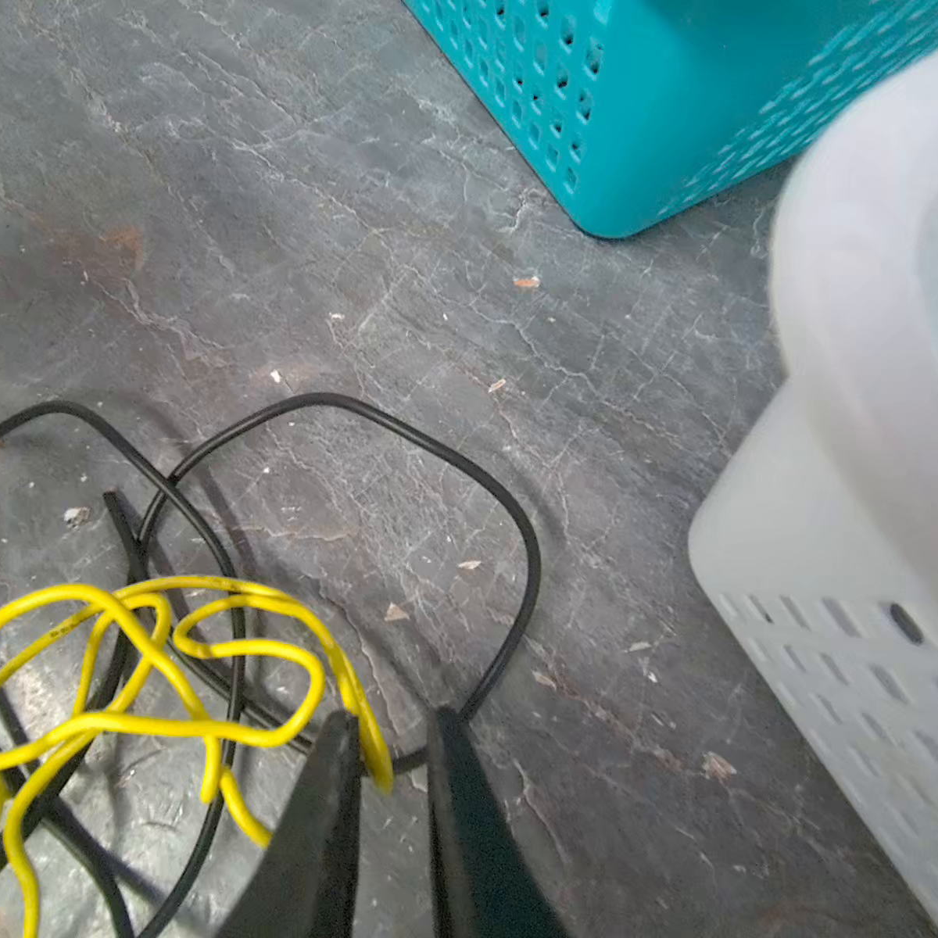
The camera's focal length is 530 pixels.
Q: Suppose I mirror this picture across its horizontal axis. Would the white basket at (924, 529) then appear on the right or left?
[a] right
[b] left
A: a
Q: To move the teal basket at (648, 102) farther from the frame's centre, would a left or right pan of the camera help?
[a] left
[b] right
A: a
